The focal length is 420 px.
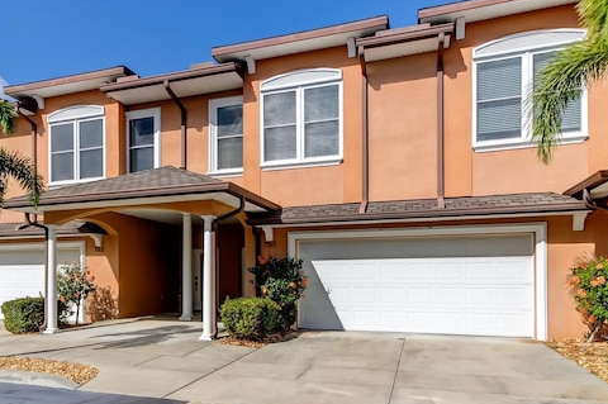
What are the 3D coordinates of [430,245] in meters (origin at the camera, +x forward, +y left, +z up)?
(9.90, -3.04, -1.03)

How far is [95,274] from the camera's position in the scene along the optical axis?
13.1 metres

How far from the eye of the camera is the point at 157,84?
1250cm

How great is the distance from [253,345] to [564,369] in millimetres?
5850

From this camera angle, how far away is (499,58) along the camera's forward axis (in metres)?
9.59

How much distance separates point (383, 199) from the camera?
10.5 meters

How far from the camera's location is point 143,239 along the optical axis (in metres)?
13.8

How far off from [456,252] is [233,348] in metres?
5.41

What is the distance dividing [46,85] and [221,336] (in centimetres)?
1008

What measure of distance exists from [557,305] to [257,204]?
7.11 meters

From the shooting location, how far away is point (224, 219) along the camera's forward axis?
31.8 ft

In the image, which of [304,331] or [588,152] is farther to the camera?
[304,331]

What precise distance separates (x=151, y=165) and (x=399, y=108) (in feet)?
25.6

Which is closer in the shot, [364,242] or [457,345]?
[457,345]

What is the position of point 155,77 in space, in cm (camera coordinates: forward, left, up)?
(1249, 418, 352)

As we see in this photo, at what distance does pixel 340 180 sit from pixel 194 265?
659cm

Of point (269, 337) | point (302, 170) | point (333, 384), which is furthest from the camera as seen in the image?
point (302, 170)

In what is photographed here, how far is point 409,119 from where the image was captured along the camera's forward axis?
34.0 feet

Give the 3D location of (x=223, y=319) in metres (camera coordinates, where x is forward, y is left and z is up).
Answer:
(9.21, 1.69, -2.52)

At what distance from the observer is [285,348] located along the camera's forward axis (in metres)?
8.66

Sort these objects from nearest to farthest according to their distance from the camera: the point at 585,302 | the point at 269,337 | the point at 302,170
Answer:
the point at 585,302, the point at 269,337, the point at 302,170

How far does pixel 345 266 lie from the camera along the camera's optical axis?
10.6m

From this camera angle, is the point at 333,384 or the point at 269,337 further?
the point at 269,337
